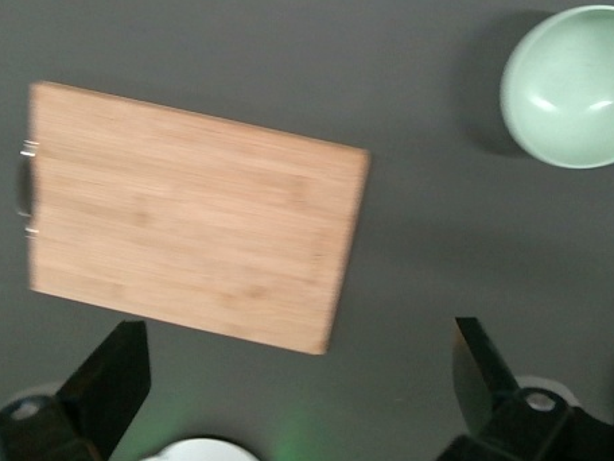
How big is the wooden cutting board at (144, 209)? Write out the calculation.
True size ~ 33.4 cm
Edge pixels: (33, 185), (348, 254)
Size in the image = sqrt((348 - 33)**2 + (254 - 185)**2) = 322 px
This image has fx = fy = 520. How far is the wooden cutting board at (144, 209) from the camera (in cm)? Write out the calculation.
Distance = focal length * true size / size in the image = 520 * 33.4 / 322 = 53.9 cm
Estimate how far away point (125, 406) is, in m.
0.14
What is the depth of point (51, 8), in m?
0.49
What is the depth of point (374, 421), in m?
0.60
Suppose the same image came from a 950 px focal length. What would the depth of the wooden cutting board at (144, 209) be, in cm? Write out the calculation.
Distance = focal length * true size / size in the image = 950 * 33.4 / 322 = 98.5 cm
